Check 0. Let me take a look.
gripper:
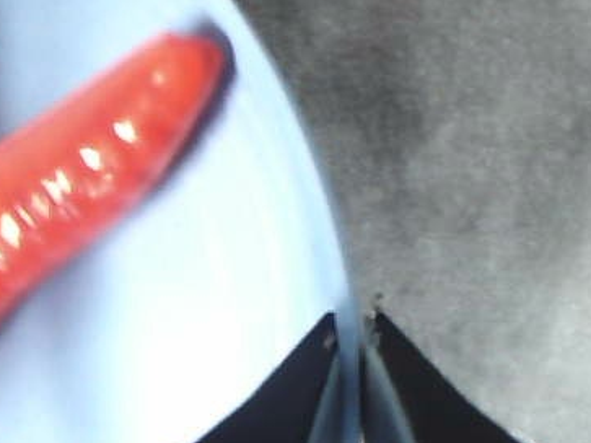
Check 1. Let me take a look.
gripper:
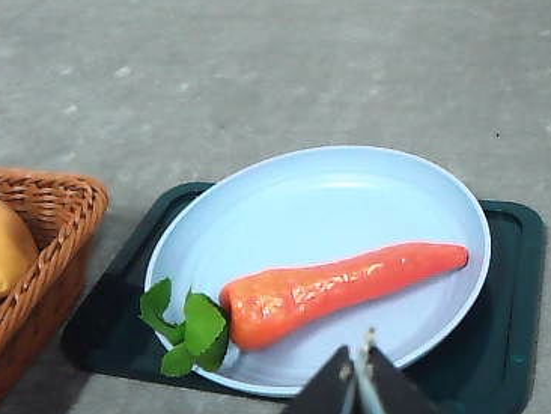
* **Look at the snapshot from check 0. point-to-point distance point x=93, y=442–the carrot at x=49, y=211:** 5.7cm
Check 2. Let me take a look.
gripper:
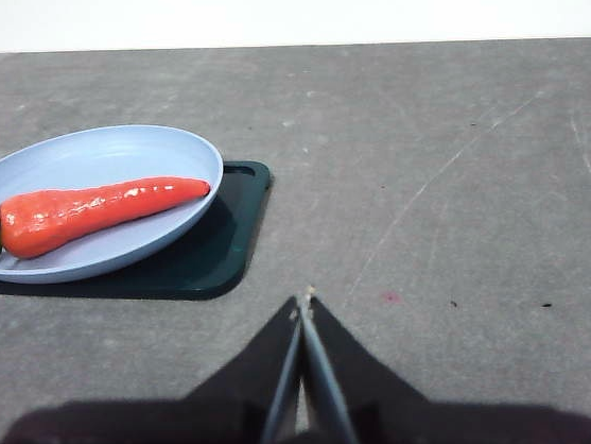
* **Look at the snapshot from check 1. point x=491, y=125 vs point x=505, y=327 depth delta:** 15.5cm
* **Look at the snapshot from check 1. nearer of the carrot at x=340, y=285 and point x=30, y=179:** the carrot at x=340, y=285
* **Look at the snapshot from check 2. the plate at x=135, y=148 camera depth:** 43.4cm
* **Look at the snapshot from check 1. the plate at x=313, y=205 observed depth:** 45.3cm
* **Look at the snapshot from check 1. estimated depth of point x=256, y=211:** 45.5cm
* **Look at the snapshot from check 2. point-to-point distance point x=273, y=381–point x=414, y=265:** 24.6cm
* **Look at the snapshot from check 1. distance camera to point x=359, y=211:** 44.0cm
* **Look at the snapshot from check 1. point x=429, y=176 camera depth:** 42.2cm
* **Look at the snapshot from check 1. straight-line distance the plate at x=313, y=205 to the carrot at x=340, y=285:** 10.2cm
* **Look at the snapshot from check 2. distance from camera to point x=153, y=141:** 43.1cm
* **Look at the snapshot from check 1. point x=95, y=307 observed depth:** 43.2cm
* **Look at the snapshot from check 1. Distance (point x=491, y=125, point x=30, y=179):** 32.4cm
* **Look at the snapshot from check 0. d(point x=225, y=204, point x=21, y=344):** 6.9cm
